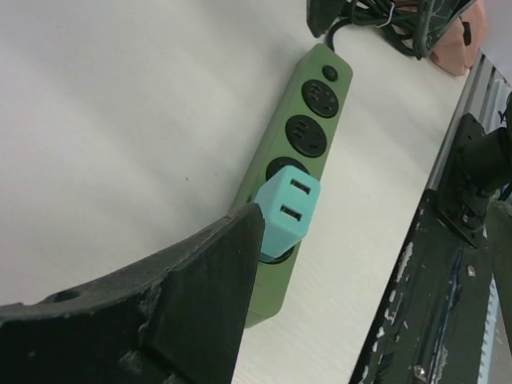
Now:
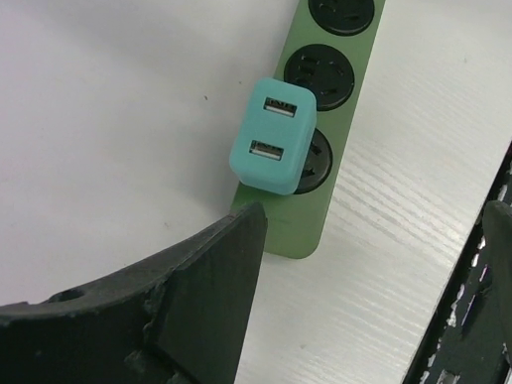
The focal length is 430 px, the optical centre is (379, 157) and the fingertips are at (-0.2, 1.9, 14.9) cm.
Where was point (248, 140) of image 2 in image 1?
[280, 203]
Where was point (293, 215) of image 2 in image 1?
[264, 280]
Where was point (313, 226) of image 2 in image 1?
[278, 292]
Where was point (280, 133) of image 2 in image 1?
[299, 203]
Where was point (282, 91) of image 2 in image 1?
[302, 177]
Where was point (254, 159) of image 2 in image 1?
[282, 217]
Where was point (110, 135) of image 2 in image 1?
[101, 191]
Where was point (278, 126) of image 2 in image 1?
[299, 198]
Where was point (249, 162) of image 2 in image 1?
[279, 218]
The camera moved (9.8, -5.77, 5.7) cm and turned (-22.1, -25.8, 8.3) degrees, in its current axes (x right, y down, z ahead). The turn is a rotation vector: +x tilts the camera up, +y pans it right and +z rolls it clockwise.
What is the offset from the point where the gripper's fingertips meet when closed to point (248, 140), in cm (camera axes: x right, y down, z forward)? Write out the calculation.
Same point in image 1: (280, 203)
Lens distortion: small
Corrected for the turn = (280, 203) rotated by (22.1, 25.8, -8.3) degrees = (474, 31)
Shift in x = 474 - 248 = 226 px
Pixels from centre = 474 - 379 = 95 px
Depth = (focal length * move right - pixels from centre * move ahead) / shift = (430 * 9.8 - 95 * 5.7) / 226 = (4214 - 541.5) / 226 = 3672.5 / 226 = 16.2 cm
Right of the camera = (x - centre x) * depth / focal length = (248 - 379) * 16.2 / 430 = -4.9 cm
Down from the camera = (y - centre y) * depth / focal length = (140 - 157) * 16.2 / 430 = -0.6 cm
Offset = (right, down, depth) - fingertips = (-4.9, -0.6, 16.2) - (-0.2, 1.9, 14.9) = (-4.7, -2.5, 1.3) cm
Between the fingers? no
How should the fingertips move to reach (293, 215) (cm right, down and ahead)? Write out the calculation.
Same point in image 1: (264, 280)
Lens distortion: small
Corrected for the turn = (264, 280) rotated by (22.1, 25.8, -8.3) degrees = (470, 109)
Shift in x = 470 - 293 = 177 px
Pixels from centre = 470 - 379 = 91 px
Depth = (focal length * move right - pixels from centre * move ahead) / shift = (430 * 9.8 - 91 * 5.7) / 177 = (4214 - 518.7) / 177 = 3695.3 / 177 = 20.9 cm
Right of the camera = (x - centre x) * depth / focal length = (293 - 379) * 20.9 / 430 = -4.2 cm
Down from the camera = (y - centre y) * depth / focal length = (215 - 157) * 20.9 / 430 = 2.8 cm
Offset = (right, down, depth) - fingertips = (-4.2, 2.8, 20.9) - (-0.2, 1.9, 14.9) = (-4.0, 0.9, 6.0) cm
Between the fingers? no
